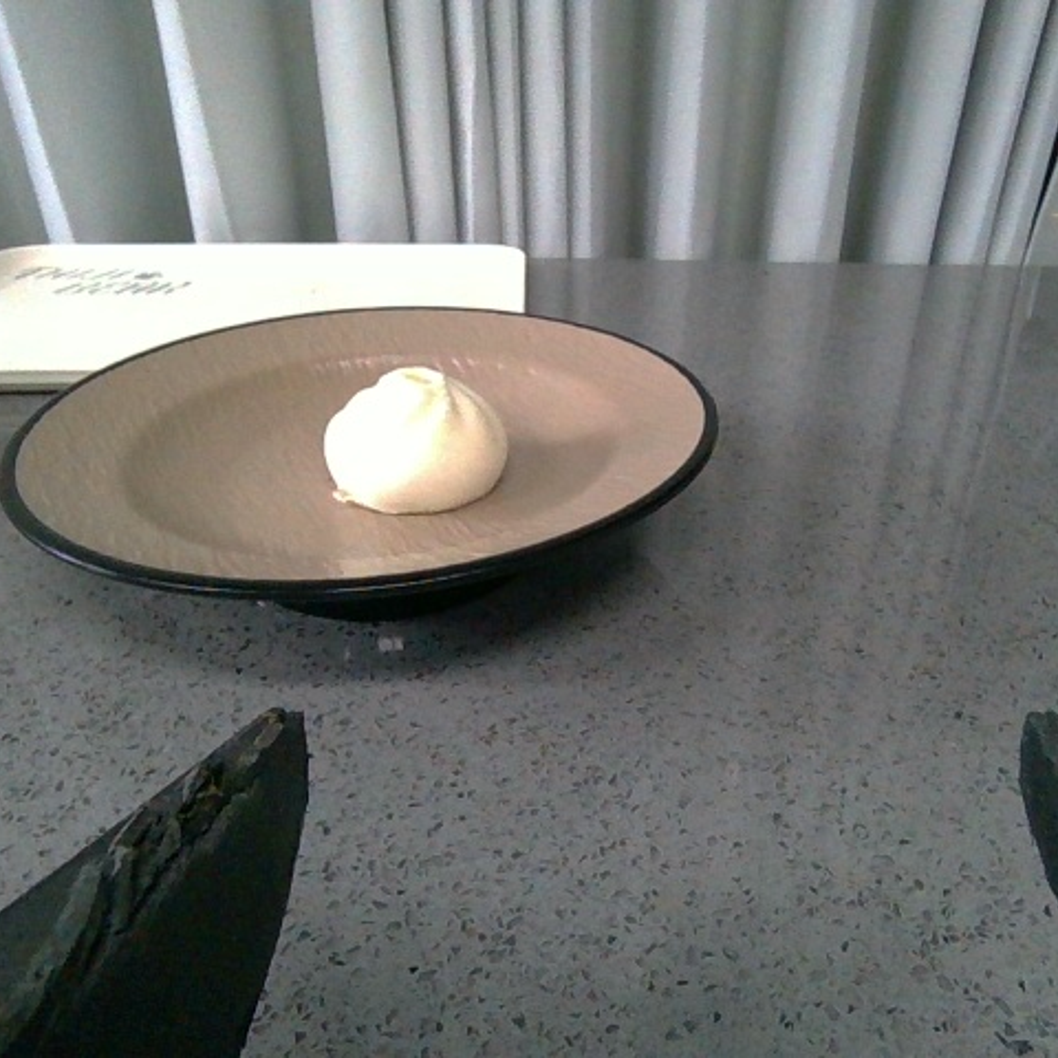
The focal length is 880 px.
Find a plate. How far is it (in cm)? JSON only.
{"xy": [173, 472], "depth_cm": 28.9}
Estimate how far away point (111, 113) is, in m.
0.663
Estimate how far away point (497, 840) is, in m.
0.196
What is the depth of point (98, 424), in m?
0.286
